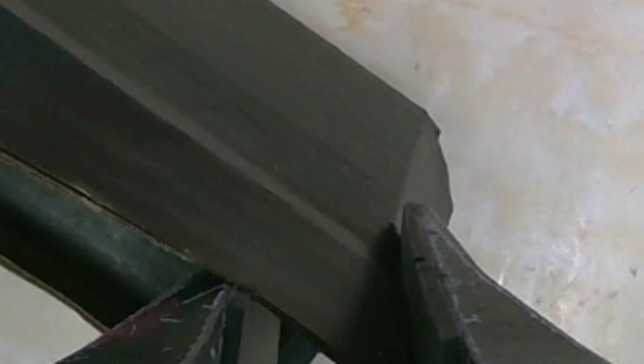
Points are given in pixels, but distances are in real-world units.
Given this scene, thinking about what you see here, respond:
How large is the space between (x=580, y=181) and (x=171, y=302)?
0.15m

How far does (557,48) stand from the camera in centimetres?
22.5

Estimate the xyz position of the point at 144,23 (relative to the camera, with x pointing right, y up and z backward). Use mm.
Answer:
(-32, 29, -149)

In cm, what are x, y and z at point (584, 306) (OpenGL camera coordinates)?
(7.1, -3.4, -22.3)

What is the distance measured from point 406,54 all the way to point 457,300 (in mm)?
135

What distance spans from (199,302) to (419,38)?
142 mm

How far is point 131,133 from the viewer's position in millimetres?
122

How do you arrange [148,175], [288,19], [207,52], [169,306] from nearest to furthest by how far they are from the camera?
[169,306], [148,175], [207,52], [288,19]

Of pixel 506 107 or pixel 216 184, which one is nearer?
pixel 216 184

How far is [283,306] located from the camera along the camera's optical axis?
0.12 m

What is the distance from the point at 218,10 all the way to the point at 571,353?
0.398ft

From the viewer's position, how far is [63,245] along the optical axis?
8.18 inches

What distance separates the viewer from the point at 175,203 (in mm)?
120

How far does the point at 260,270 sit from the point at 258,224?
0.01m

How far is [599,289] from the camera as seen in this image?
22.3 centimetres

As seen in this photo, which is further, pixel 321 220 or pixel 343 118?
pixel 343 118

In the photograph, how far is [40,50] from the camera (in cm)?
12.1

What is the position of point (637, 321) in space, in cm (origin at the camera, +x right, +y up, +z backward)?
(8.6, -3.8, -22.3)

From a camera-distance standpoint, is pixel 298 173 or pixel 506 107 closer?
pixel 298 173

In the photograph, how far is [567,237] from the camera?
8.80 inches

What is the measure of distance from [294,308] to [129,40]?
54 mm

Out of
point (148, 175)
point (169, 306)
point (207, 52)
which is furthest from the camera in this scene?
point (207, 52)

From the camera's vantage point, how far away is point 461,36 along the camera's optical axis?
22.5 centimetres
